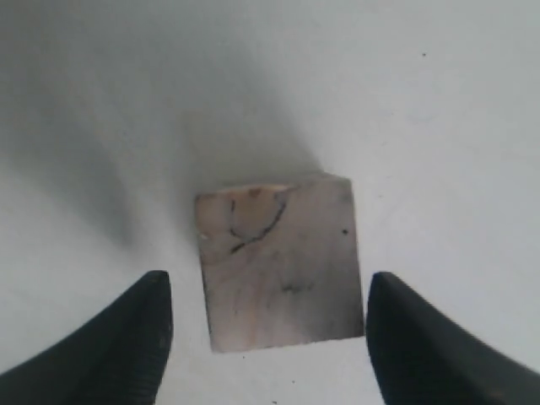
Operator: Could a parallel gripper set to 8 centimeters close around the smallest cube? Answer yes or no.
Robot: yes
